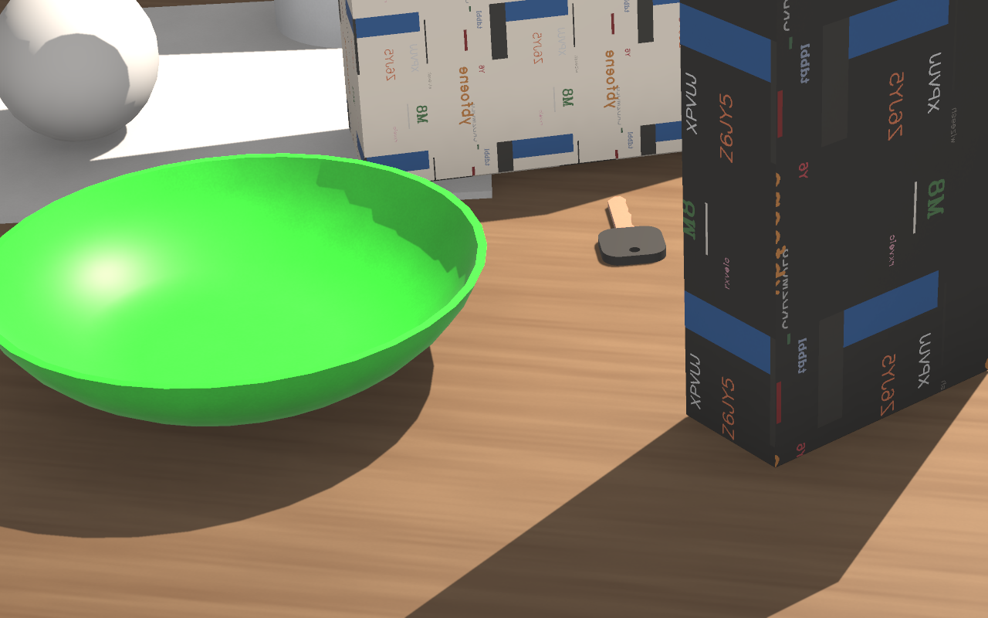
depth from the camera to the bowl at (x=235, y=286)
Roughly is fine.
Around 862 millimetres.
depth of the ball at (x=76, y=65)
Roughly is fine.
Around 943 millimetres.
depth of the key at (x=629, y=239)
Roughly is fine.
Around 881 millimetres.
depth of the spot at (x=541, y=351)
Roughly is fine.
Around 818 millimetres.
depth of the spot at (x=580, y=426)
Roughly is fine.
Around 774 millimetres.
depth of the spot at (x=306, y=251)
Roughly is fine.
Around 867 millimetres.
